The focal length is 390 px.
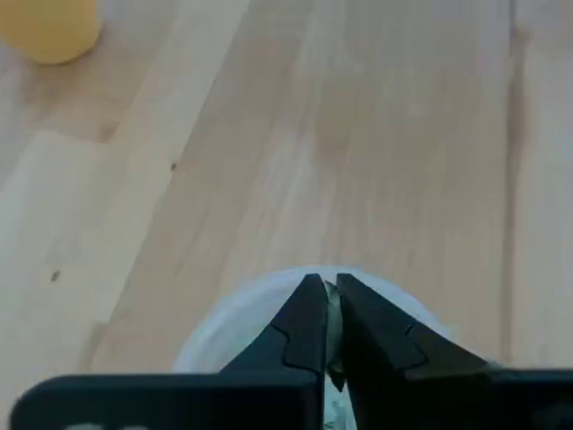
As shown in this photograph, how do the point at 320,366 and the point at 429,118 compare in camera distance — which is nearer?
the point at 320,366

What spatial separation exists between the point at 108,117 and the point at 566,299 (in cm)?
27.6

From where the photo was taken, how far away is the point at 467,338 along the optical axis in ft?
0.600

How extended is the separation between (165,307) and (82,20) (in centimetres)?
19.1

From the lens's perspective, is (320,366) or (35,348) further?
(35,348)

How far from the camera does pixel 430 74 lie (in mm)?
252

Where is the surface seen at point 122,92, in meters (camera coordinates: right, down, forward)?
(-0.105, -0.079, 0.249)

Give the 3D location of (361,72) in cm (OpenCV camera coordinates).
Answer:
(4.9, -9.3, 25.3)

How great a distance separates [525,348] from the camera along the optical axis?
0.181 metres

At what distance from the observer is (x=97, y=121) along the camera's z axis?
0.239m

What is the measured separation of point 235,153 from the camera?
228 millimetres

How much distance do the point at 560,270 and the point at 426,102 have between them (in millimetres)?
122

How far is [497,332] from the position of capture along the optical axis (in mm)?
184

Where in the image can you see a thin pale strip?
(334, 325)

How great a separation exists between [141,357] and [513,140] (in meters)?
0.239

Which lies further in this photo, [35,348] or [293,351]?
[35,348]

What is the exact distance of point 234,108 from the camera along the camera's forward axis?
0.794 ft

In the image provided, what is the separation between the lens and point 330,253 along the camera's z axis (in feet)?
0.661
